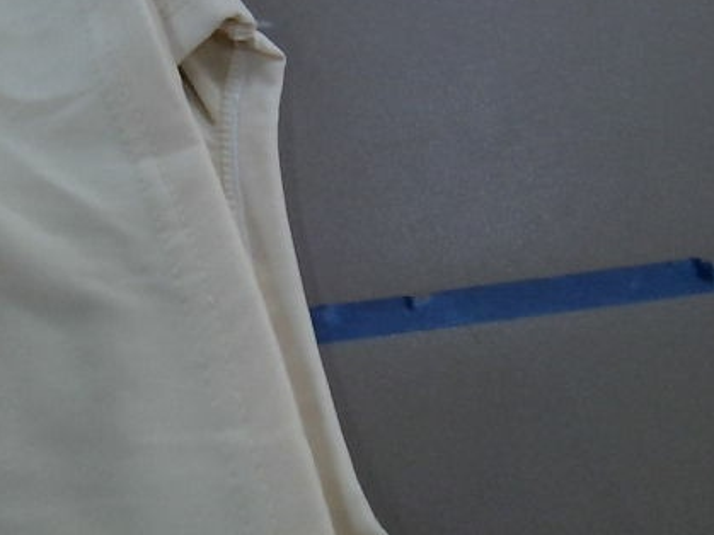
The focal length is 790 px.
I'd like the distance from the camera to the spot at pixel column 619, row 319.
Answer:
20.2 cm
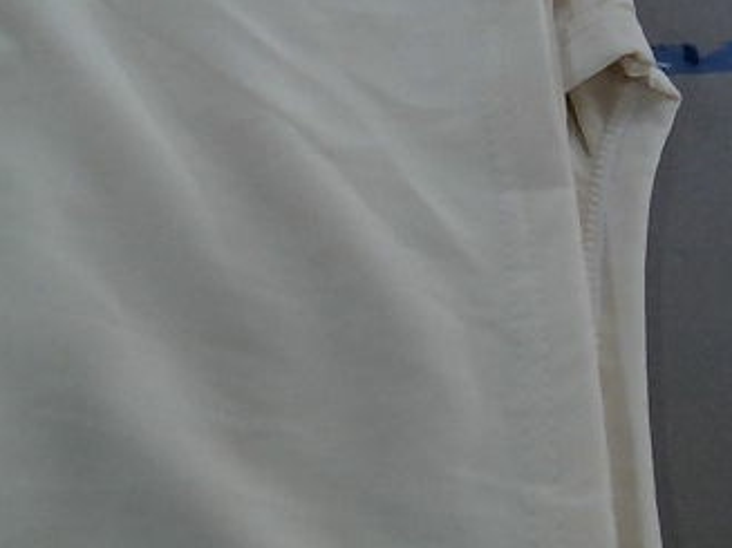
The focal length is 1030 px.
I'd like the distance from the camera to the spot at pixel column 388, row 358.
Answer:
25.3 cm
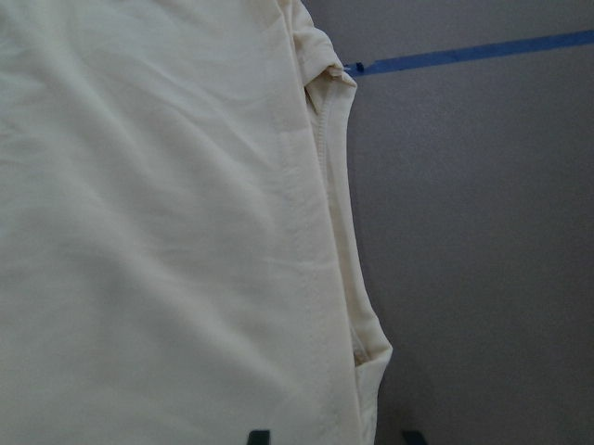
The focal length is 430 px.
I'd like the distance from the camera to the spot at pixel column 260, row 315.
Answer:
20.0 cm
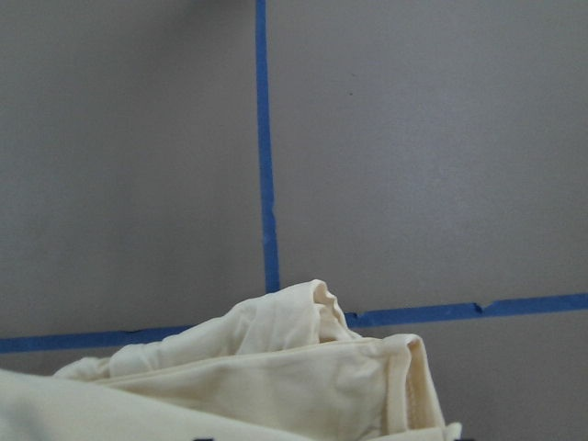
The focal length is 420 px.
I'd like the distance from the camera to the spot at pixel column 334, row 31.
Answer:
39.0 cm
